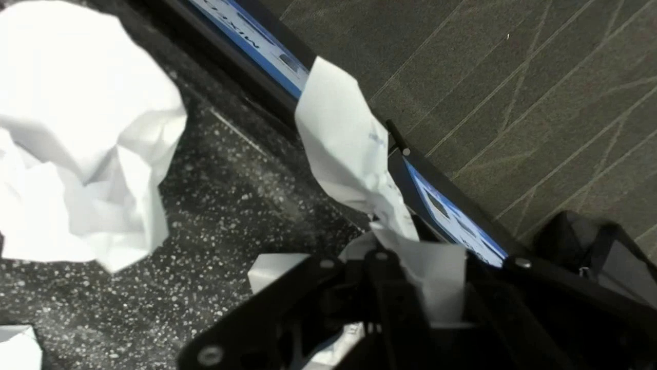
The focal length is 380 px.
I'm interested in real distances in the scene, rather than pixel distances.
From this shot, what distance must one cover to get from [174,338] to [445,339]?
7.86 inches

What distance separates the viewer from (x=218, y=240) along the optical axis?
20.5 centimetres

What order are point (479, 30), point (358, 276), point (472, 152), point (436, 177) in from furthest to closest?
1. point (472, 152)
2. point (479, 30)
3. point (436, 177)
4. point (358, 276)

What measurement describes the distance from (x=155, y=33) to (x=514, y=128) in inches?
41.24

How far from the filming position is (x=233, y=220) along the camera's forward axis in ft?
0.656

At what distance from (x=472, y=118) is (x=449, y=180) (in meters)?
0.184

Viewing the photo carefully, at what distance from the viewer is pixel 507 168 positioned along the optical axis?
3.577 feet

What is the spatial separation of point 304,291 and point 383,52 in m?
0.952

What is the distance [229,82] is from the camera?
1.157 ft

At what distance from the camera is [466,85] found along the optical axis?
39.28 inches

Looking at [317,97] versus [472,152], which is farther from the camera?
[472,152]

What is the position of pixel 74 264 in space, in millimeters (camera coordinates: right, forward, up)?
(-145, 213, -44)

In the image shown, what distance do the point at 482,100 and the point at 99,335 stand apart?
1.010 m

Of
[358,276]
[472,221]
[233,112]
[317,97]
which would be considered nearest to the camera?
[358,276]

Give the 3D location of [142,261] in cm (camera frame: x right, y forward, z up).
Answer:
(-10.5, 21.1, -4.2)

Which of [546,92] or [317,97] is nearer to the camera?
[317,97]

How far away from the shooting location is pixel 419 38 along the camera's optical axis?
0.953 meters

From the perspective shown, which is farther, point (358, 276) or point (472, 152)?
point (472, 152)

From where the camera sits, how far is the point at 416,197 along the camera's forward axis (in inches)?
18.00

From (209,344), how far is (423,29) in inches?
39.29

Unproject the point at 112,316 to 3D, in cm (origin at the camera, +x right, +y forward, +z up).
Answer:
(-13.1, 22.7, -7.8)

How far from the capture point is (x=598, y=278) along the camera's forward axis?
0.936 m

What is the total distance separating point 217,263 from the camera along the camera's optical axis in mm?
211
